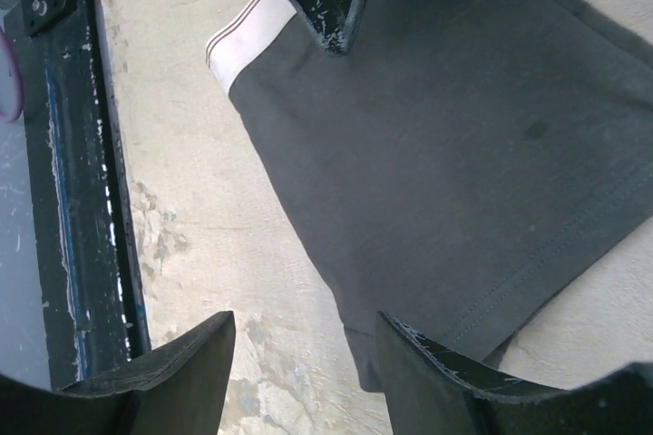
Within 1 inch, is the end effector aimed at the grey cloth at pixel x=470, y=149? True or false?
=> false
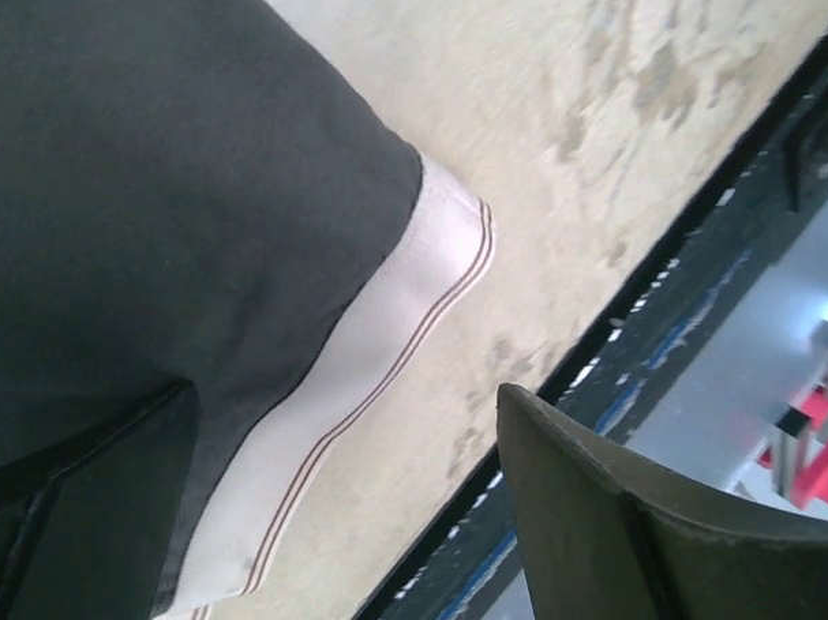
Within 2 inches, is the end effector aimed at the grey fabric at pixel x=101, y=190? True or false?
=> false
